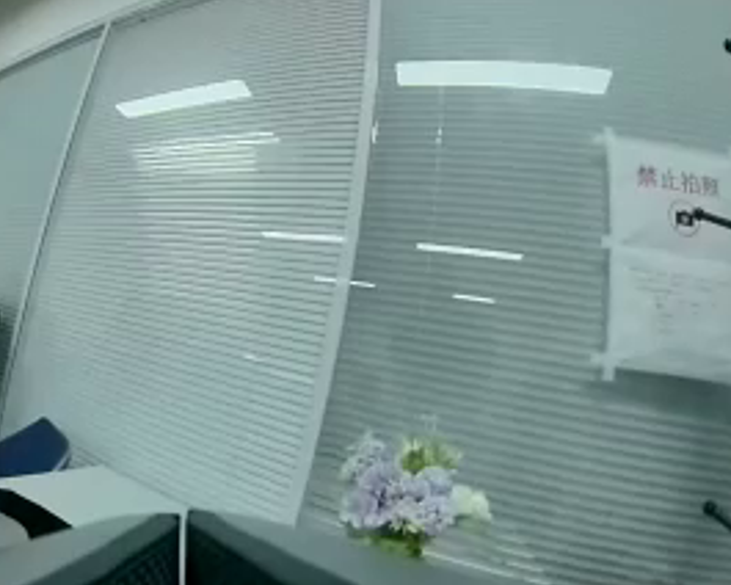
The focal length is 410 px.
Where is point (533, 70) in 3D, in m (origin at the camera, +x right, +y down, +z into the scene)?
(0.415, -0.494, 0.959)

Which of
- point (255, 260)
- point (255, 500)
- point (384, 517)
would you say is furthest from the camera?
point (255, 260)

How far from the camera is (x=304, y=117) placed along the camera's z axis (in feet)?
3.352

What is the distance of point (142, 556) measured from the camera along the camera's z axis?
0.074 meters

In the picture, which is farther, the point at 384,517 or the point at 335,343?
the point at 335,343

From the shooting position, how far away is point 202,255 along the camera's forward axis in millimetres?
983

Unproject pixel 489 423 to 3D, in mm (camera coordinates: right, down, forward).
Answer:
(246, 244, 831)

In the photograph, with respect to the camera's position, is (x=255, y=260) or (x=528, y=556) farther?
(x=255, y=260)

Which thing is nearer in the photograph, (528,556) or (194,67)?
(528,556)

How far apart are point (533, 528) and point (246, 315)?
734mm

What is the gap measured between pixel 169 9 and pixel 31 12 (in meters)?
1.116

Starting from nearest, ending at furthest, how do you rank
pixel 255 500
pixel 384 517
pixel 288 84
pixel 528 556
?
pixel 384 517, pixel 528 556, pixel 255 500, pixel 288 84

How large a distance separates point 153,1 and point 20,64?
884 millimetres

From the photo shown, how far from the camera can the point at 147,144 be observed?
109.9cm

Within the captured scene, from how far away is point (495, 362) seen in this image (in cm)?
85.4

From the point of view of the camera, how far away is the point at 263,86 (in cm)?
106.7

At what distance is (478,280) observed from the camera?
2.923 ft

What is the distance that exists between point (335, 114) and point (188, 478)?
37.50 inches

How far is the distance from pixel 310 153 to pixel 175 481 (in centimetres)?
86.4

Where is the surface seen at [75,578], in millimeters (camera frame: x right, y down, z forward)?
(-49, 55, 55)

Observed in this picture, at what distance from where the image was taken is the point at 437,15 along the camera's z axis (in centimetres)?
103.0

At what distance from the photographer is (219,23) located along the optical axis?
1.159 metres

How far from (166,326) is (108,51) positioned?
116.1cm
